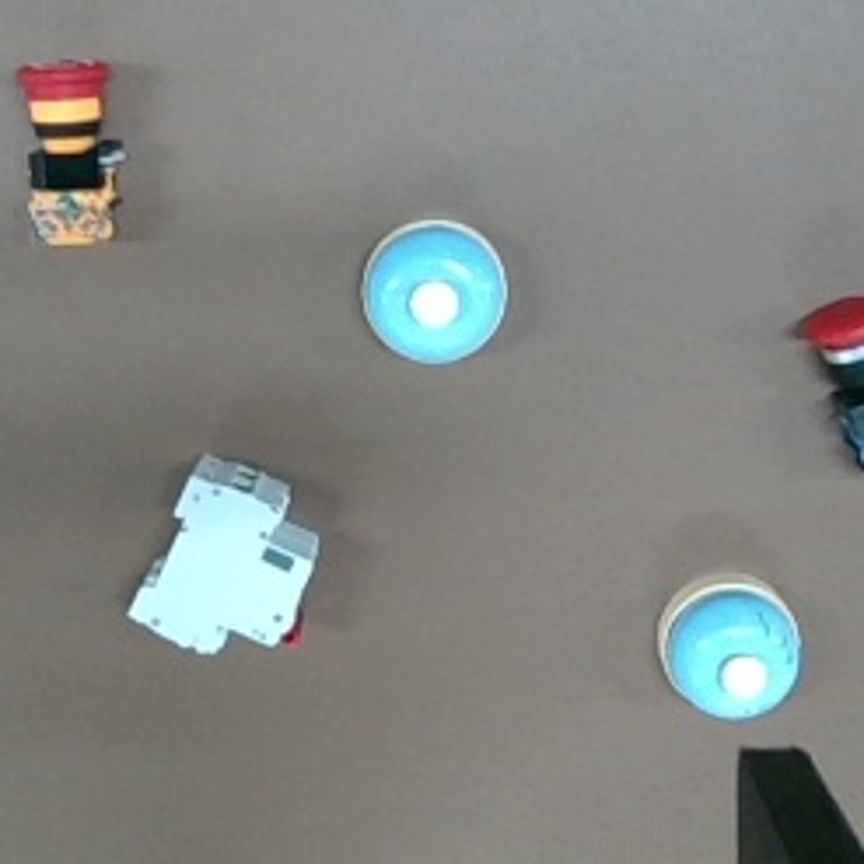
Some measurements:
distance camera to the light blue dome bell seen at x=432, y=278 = 58 centimetres
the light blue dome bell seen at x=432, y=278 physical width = 6 centimetres
